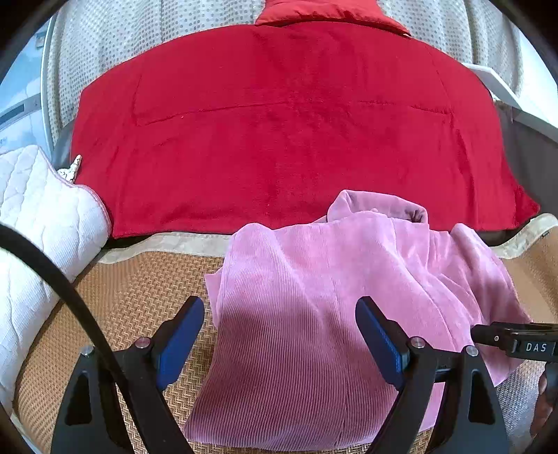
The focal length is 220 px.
Operator: Locate a pink corduroy jacket and estimate the distance from the camera (cm). Answer 'absent' if you can't see it.
Robot: (314, 297), 20 cm
Operator: Which is the more faraway one, the surface at (387, 369) or the red blanket near (279, 122)? Answer 'absent' if you can't see it.
Robot: The red blanket near (279, 122)
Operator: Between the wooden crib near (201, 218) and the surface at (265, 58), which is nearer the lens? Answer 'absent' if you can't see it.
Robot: absent
Operator: So how far away from us is the woven mat near (139, 290) in this picture? Report lengths in cm. A rough figure will do. Answer 'absent' if you can't see it.
Robot: 23 cm
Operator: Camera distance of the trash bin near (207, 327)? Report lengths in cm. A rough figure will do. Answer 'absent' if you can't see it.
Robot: absent
